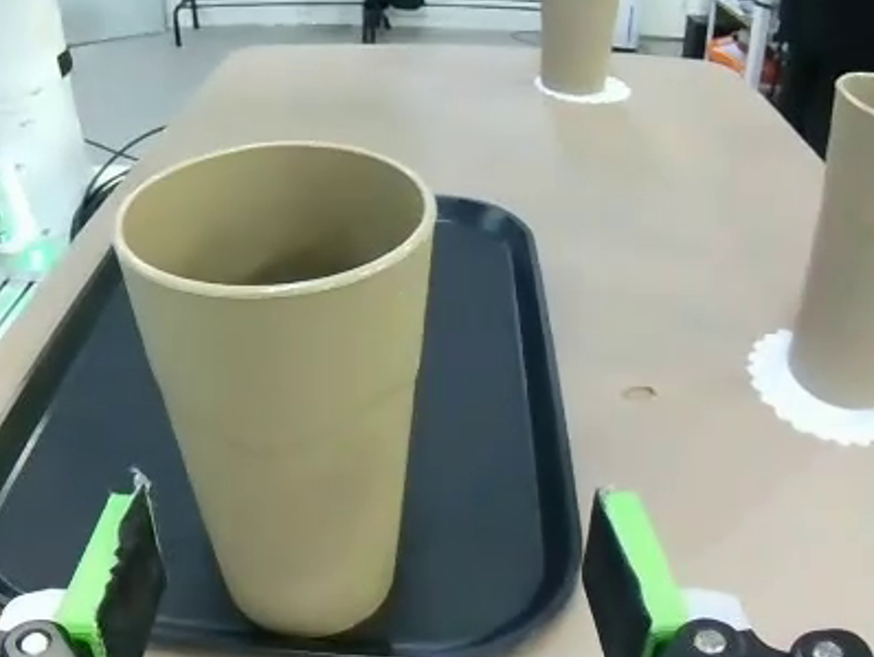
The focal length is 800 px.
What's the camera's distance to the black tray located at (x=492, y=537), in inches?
Approx. 12.1 inches
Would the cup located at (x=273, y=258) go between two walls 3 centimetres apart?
No
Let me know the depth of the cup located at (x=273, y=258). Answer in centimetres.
Approx. 26.3 centimetres
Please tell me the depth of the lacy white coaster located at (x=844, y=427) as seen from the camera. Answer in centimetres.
Approx. 34.8 centimetres
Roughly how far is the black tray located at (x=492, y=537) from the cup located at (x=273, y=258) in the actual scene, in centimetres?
Approx. 14.5 centimetres
